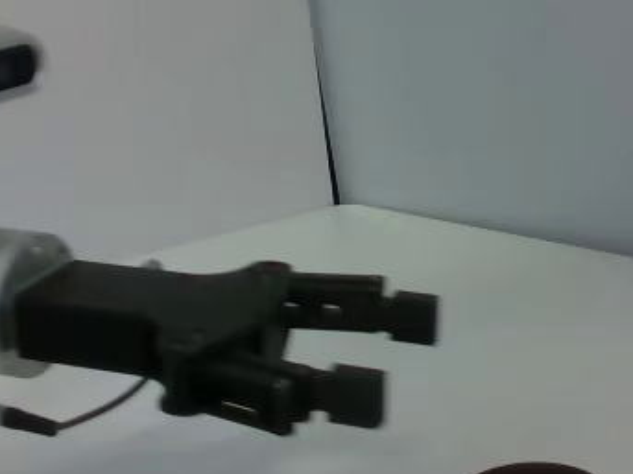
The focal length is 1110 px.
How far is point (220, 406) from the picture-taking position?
40.0 centimetres

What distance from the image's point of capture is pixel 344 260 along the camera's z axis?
849 mm

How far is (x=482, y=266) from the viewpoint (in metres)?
0.788

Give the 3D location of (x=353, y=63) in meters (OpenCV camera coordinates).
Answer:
(0.032, -0.151, 0.969)

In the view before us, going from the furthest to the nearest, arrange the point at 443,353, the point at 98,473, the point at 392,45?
the point at 392,45, the point at 443,353, the point at 98,473

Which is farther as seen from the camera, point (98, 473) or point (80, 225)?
point (80, 225)

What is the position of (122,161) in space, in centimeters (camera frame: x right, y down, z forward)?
(-16.1, -6.3, 92.9)

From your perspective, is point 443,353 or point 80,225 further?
point 80,225

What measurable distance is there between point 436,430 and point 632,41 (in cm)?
31.9

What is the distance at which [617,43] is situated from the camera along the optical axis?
0.722m

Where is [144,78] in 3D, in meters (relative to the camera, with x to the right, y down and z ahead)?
(-0.142, -0.131, 0.926)

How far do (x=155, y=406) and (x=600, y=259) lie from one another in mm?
333

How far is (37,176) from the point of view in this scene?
2.930 feet

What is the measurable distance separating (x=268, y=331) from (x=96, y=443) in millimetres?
179

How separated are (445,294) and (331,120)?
0.327 m

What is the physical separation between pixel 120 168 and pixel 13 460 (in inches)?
16.03

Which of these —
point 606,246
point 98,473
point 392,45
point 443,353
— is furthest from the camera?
point 392,45

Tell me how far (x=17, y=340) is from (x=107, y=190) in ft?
1.649

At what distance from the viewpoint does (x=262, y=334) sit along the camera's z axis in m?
0.424

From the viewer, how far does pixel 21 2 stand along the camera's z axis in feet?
2.829

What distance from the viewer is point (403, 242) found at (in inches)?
34.72

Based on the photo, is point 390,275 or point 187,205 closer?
point 390,275

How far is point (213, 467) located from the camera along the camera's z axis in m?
0.517
